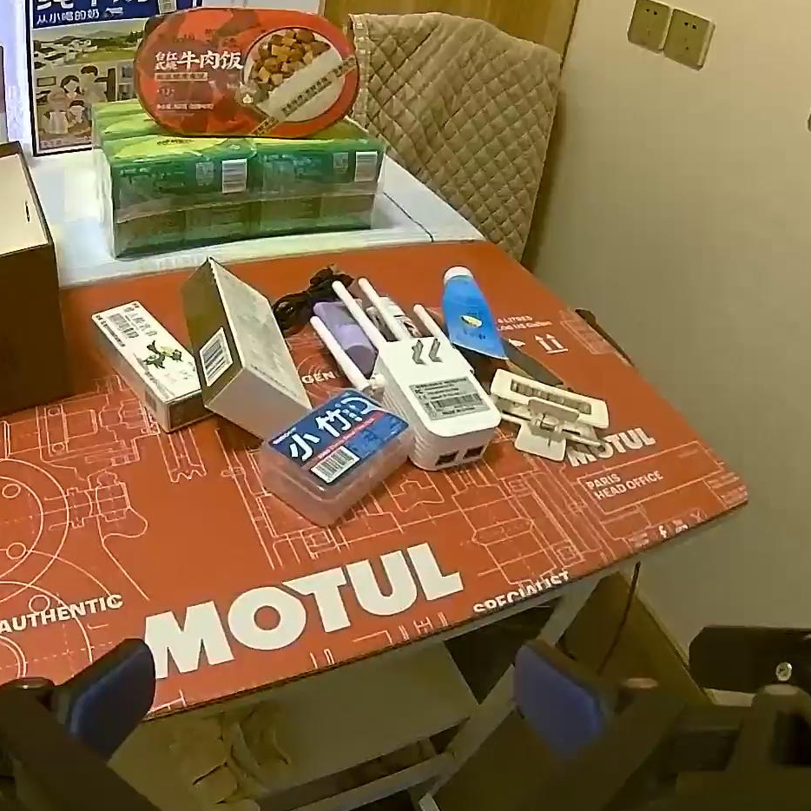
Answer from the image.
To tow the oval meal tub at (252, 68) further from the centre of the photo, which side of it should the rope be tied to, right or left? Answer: left
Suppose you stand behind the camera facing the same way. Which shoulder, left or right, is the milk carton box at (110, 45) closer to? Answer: left
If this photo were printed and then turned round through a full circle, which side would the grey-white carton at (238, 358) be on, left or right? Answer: left
